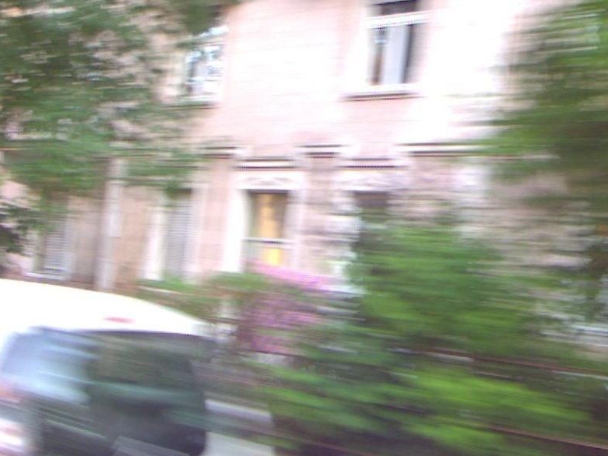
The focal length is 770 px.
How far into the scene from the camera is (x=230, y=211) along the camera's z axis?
14.7 meters

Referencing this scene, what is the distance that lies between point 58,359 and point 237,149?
1209 centimetres

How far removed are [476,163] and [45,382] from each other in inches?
151

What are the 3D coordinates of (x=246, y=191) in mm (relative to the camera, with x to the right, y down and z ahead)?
(-1048, -628, 14591)

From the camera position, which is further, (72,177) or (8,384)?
(72,177)

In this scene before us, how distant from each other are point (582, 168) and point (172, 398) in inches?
120

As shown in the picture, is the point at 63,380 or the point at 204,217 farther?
the point at 204,217

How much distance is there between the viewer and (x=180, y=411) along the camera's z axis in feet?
11.6

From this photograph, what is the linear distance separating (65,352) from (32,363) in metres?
0.35

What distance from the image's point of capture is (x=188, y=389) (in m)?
3.57

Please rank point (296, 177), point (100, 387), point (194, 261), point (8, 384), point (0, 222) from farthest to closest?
point (0, 222) > point (194, 261) > point (296, 177) > point (100, 387) > point (8, 384)

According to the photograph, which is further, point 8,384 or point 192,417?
point 192,417

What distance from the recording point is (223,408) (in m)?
3.43

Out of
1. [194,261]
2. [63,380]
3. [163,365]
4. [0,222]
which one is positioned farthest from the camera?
[0,222]

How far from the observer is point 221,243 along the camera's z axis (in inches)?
579

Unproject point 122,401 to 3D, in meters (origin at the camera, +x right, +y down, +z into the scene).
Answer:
(-0.89, 0.82, 3.77)

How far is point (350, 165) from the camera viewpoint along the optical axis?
13.2m

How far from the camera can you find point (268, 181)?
14241 millimetres

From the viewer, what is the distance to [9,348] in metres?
2.73

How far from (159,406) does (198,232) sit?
11.8m

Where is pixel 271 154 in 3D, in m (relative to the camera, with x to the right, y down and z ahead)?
(-0.58, -1.24, 14.32)

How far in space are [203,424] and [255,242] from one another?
438 inches

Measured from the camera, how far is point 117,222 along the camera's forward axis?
1647cm
